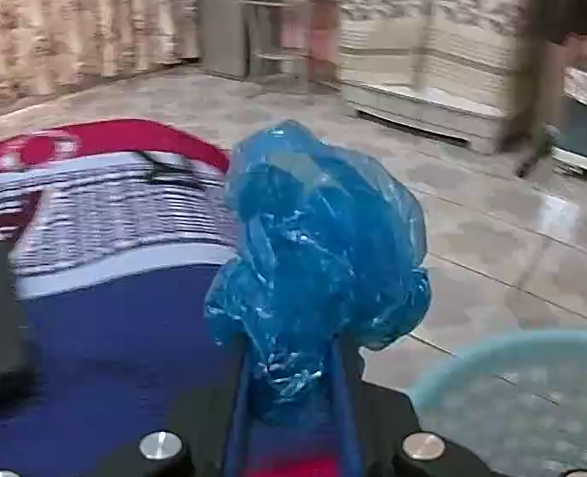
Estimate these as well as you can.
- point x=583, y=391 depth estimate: 0.32 meters
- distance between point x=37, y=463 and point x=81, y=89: 2.74 meters
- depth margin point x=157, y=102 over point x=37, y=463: 2.18 meters
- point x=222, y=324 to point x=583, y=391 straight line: 0.31 meters
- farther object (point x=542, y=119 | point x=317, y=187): point x=542, y=119
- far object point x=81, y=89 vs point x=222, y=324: point x=81, y=89
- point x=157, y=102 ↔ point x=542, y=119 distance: 1.75 meters
